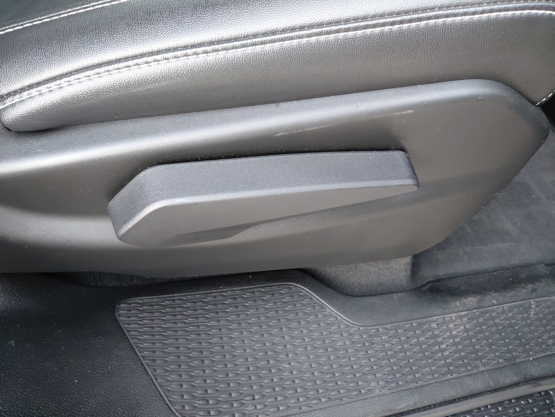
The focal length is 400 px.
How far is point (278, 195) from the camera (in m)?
0.270
